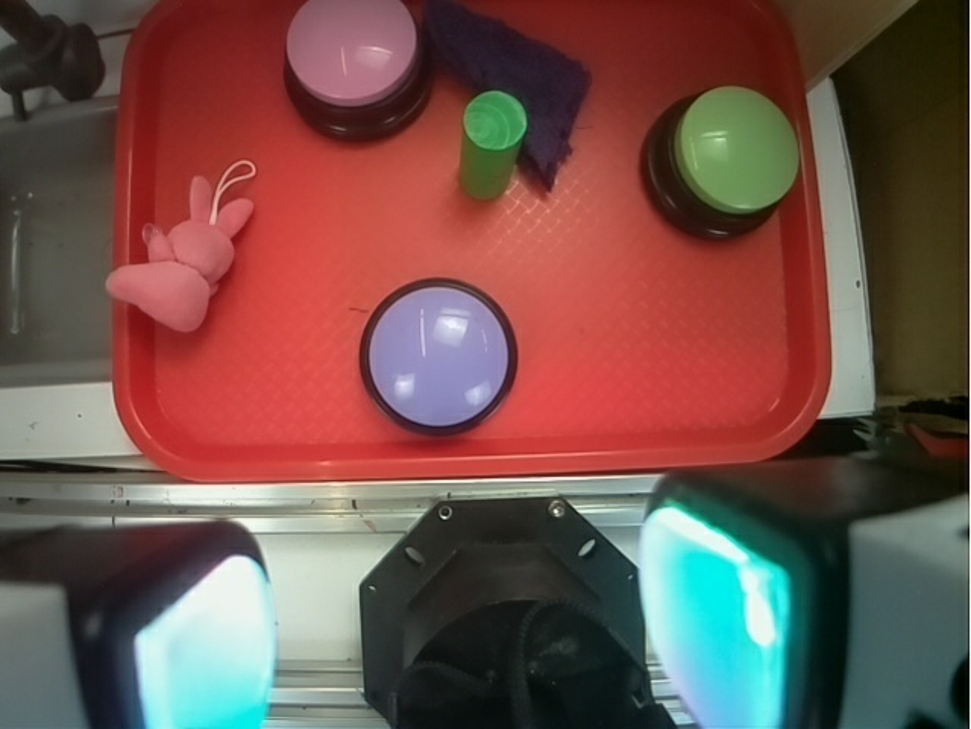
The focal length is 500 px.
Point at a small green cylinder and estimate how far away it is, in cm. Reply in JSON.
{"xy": [492, 145], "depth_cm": 23.2}
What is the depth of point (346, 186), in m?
0.294
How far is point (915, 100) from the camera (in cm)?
26.3
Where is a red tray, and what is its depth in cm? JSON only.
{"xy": [637, 380], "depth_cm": 29.3}
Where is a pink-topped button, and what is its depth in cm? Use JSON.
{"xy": [354, 61], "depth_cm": 26.2}
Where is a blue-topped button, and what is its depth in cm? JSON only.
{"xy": [437, 354], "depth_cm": 26.0}
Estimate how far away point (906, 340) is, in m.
0.287
